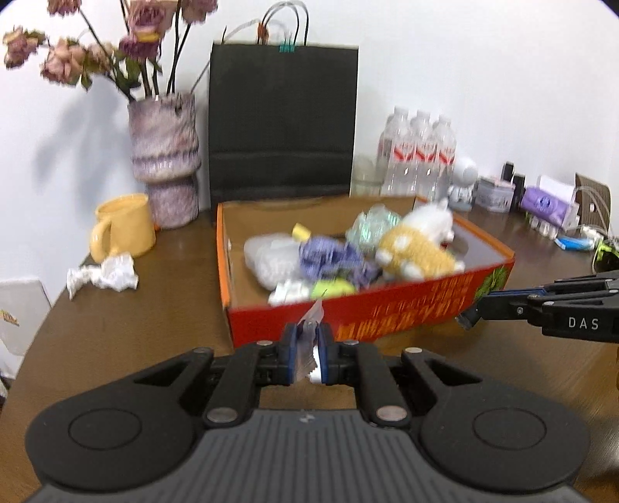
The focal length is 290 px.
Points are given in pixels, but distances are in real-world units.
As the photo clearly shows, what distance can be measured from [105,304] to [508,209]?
0.952 meters

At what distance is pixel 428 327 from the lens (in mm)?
286

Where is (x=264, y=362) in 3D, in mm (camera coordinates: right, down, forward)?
(-15, 37, 97)

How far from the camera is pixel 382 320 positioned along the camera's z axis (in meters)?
0.250

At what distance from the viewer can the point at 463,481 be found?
3.5cm

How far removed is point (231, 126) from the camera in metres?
0.428

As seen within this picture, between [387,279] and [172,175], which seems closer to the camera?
[387,279]

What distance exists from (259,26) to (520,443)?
1.911 ft

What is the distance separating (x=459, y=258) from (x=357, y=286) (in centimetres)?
19.1

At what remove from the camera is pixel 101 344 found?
0.782ft

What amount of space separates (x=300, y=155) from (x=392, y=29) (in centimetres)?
39.0

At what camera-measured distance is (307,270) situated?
0.911 ft

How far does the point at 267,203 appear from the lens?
40.4cm

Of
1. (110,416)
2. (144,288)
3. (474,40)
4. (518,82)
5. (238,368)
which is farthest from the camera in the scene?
(518,82)

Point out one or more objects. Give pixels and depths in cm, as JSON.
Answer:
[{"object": "purple cloth", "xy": [333, 257], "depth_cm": 27.5}, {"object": "crumpled tissue", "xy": [105, 273], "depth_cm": 32.3}, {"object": "black paper bag", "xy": [282, 120], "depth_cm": 44.5}, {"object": "yellow mug", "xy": [124, 230], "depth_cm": 36.8}, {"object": "plush toy", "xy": [418, 255], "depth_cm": 28.8}, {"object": "red cardboard box", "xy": [387, 315], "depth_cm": 24.9}]

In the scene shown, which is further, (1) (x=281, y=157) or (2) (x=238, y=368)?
(1) (x=281, y=157)

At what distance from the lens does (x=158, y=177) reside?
1.387 ft

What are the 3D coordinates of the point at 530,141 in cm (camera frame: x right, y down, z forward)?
(73.8, -39.1, 69.3)
